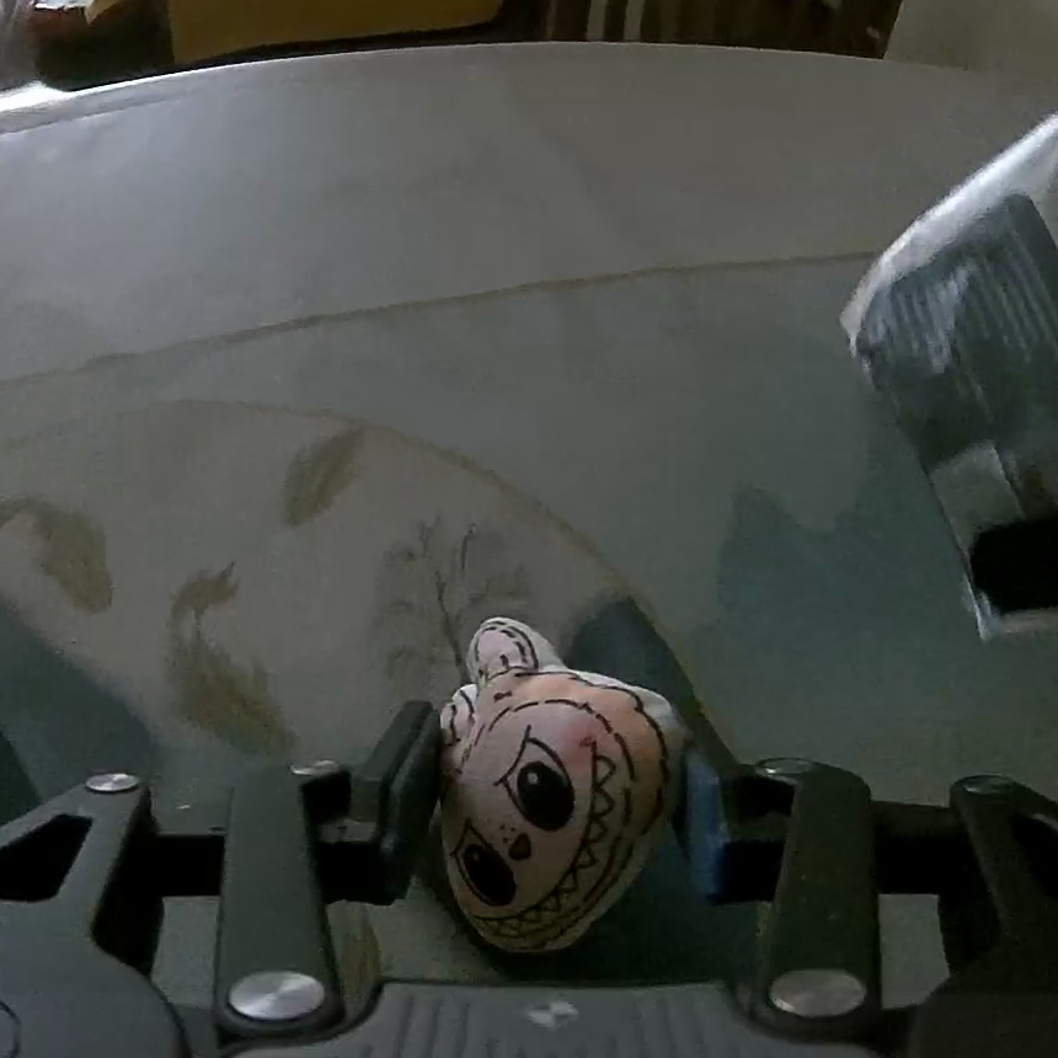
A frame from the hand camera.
Would the tan spotted soft toy @ column 555, row 758 make it through a 2 centimeters-wide passage? Answer: No.
